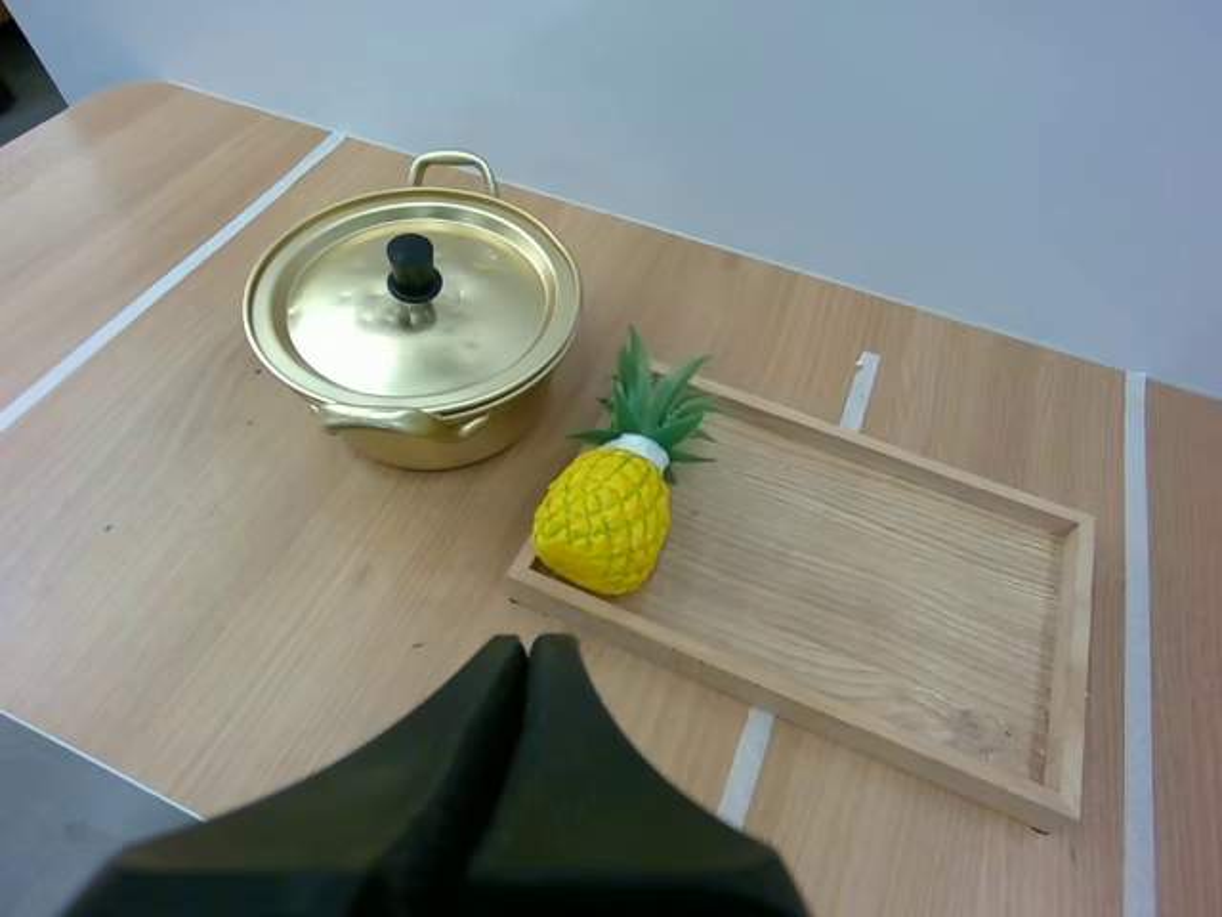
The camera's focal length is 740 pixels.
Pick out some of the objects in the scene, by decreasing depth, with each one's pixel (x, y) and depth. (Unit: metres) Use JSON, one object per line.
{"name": "gold pot", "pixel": [421, 327], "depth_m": 0.368}
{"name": "wooden tray", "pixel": [928, 619], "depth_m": 0.362}
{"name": "yellow toy pineapple", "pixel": [602, 526], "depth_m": 0.319}

